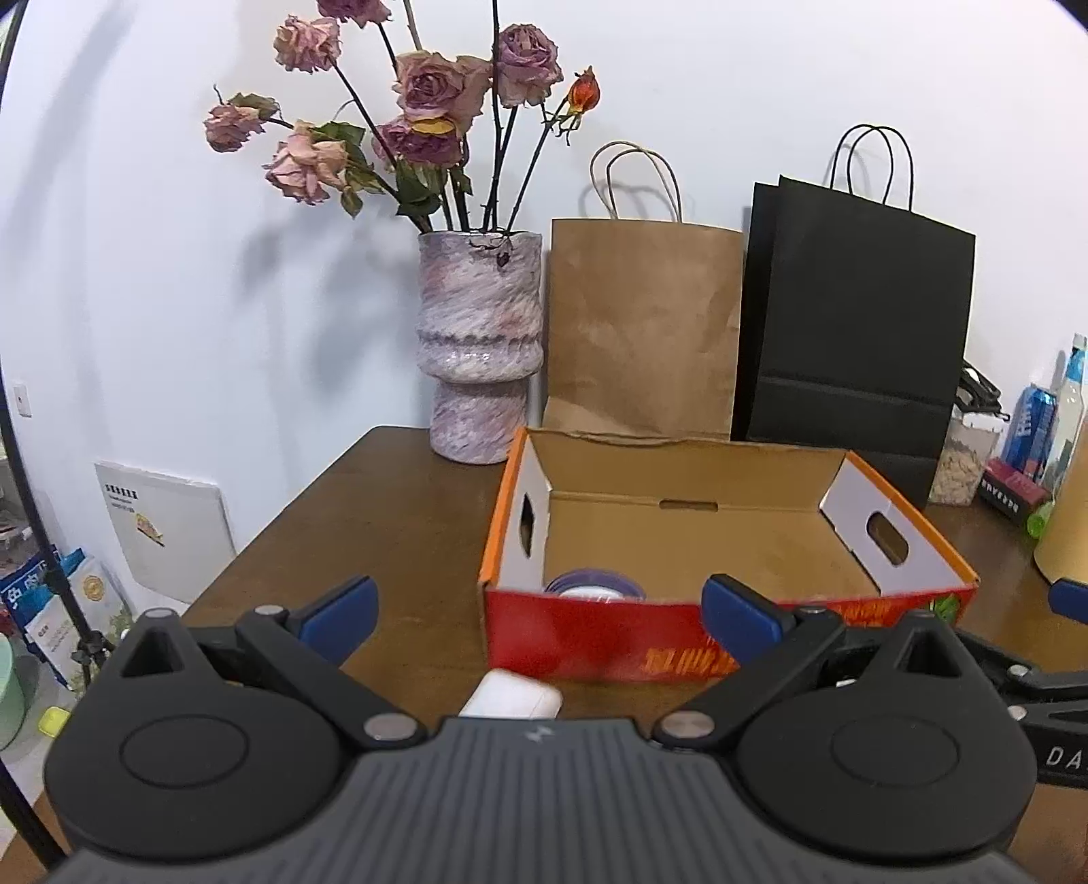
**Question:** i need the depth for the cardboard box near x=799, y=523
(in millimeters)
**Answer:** 451 mm

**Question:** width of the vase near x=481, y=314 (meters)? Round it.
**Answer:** 0.13 m

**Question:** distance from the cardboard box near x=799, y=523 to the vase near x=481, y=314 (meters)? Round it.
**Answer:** 0.37 m

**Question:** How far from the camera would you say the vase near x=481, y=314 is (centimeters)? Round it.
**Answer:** 46 cm

